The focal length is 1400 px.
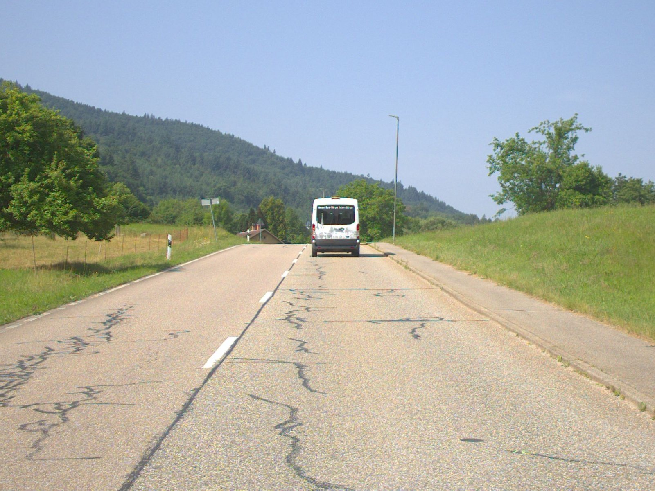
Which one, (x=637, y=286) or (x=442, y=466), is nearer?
(x=442, y=466)

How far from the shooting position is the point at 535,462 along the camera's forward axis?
9225mm

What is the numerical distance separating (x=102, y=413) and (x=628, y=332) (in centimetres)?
973

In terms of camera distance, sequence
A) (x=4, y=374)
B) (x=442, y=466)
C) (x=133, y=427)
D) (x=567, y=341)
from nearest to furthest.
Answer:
(x=442, y=466) < (x=133, y=427) < (x=4, y=374) < (x=567, y=341)

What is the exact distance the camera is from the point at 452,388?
13.1m

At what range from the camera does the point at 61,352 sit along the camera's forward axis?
1784cm

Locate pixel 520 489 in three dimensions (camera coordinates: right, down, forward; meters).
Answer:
(1.13, 1.42, 8.20)

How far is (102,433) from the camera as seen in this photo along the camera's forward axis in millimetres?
10452

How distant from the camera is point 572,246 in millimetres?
34445

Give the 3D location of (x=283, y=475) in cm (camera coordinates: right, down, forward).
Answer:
(-27, 141, 864)

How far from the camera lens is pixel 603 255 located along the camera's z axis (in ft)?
100

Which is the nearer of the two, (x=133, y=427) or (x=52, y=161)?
(x=133, y=427)

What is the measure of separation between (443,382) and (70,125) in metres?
31.6

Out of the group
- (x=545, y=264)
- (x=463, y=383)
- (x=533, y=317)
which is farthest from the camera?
(x=545, y=264)

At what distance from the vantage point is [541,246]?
3763cm

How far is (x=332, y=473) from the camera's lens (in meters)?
8.64

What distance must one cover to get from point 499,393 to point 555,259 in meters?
20.8

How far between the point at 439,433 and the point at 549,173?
70.5 m

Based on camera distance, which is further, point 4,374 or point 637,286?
point 637,286

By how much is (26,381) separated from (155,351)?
9.85 ft

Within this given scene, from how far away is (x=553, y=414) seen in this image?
11437 millimetres

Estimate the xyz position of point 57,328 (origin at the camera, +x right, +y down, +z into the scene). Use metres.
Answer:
(-4.09, 1.25, 21.34)

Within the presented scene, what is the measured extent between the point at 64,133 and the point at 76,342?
24.9 m
